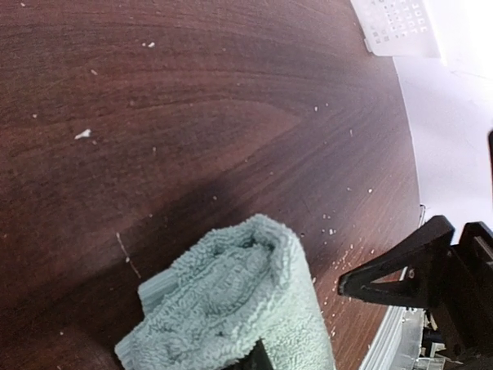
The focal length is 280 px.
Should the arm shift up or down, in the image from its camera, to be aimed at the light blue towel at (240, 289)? Up
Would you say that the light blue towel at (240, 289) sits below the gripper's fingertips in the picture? No
